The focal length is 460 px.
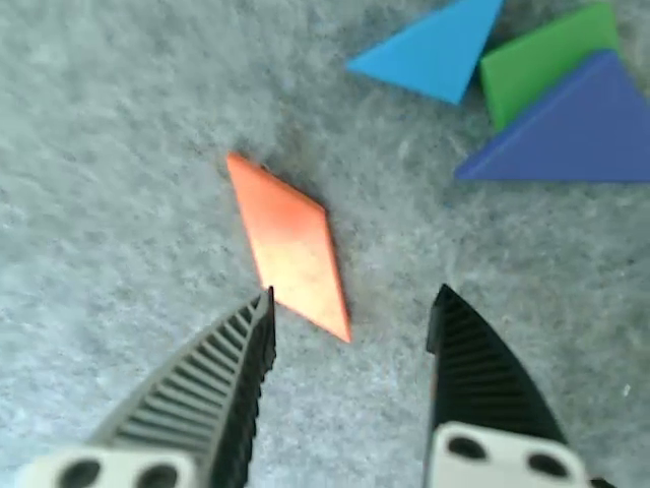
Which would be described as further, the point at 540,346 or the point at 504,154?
the point at 540,346

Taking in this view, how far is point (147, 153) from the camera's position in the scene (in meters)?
0.14

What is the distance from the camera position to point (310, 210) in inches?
5.64

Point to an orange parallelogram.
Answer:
(288, 245)

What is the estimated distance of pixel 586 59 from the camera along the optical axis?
0.12 metres

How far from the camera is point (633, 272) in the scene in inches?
6.17

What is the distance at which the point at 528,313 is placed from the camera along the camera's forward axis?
16.2cm

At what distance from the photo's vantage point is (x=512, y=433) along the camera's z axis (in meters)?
0.08

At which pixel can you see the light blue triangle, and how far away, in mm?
[436, 51], 122 mm

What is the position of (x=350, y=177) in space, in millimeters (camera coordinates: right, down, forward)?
(9, -22, 145)

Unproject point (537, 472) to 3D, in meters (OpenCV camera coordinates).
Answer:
(0.033, 0.035, 0.071)

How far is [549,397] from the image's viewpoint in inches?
6.91

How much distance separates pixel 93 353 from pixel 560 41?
18.2cm

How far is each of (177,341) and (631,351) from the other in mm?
166

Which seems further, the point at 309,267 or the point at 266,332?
the point at 309,267

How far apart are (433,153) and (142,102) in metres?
0.09

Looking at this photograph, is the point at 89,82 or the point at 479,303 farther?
the point at 479,303

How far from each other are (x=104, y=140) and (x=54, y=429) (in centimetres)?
12.1

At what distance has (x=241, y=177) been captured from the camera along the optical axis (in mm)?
140
